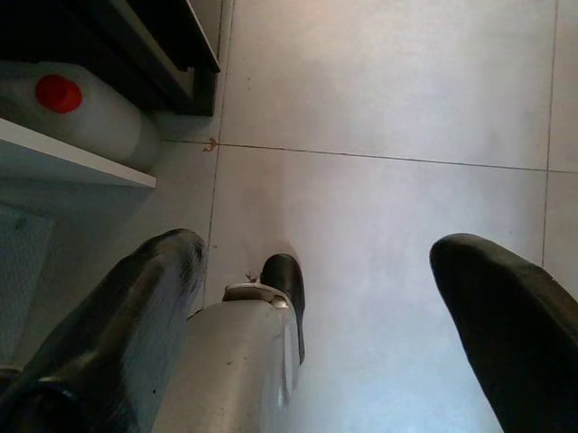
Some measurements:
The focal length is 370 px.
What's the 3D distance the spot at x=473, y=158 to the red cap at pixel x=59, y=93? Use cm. Best guess: 63.5 centimetres.
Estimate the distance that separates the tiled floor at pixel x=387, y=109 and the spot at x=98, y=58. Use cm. I get 45.6 centimetres.
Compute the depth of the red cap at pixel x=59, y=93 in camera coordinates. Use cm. It's 42.2 centimetres away.
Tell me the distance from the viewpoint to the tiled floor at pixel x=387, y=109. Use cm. The tiled floor at pixel x=387, y=109 sits about 64.5 centimetres away.
